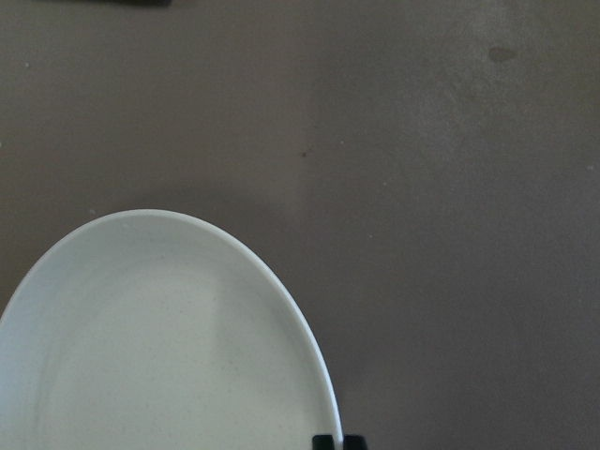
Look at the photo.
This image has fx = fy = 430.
Question: What's the camera depth reading for the point at (451, 72)? Report lengths in cm. Just the number.
Answer: 22.5

Question: Does the point at (94, 235) lie beyond 9 centimetres of the camera?
Answer: Yes

Question: Checking: how far is the point at (31, 430) from the point at (94, 235)? Report lengths in cm. Just the number.
Answer: 10.6

Question: Estimate, in the real 3D scene, the distance from the point at (362, 176) to the point at (192, 127). Report lengths in cm. Just the number.
Answer: 10.2

Question: distance the point at (533, 90) and the point at (451, 72)
Report lengths in cm. Just the number.
Answer: 4.1

Question: What's the distance to the point at (362, 176) from the camera position? Report lengths in cm. Just the number.
Answer: 22.5

Question: Is it the point at (192, 127) or the point at (533, 90) that's farther from the camera?
Answer: point at (192, 127)

Question: depth from camera for the point at (31, 430)
Report lengths in cm. Just the number.
Answer: 22.1

